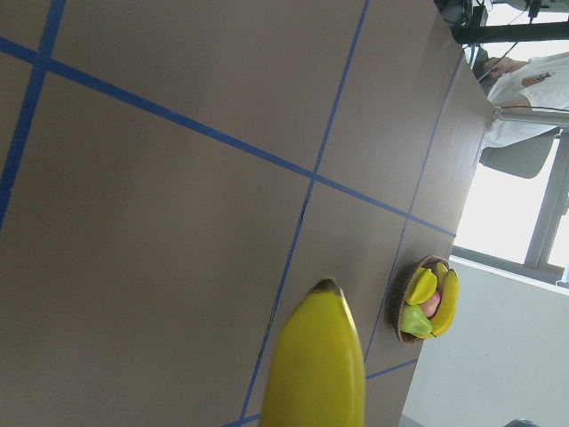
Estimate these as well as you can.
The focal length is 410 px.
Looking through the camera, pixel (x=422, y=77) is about 831 mm away.
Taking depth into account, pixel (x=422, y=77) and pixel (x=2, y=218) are 765 mm apart.
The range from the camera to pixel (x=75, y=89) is 346 mm.
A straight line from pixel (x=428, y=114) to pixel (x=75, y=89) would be 738 mm long.
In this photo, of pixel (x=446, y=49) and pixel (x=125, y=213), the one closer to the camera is pixel (x=125, y=213).
